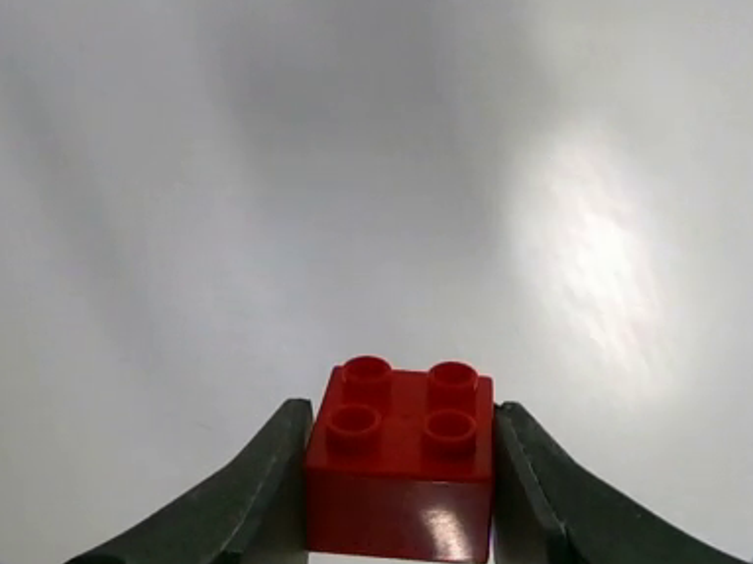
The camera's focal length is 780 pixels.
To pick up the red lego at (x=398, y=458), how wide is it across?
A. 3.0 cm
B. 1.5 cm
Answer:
A. 3.0 cm
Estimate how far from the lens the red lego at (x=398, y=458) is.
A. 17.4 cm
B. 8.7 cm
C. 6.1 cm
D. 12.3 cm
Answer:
D. 12.3 cm
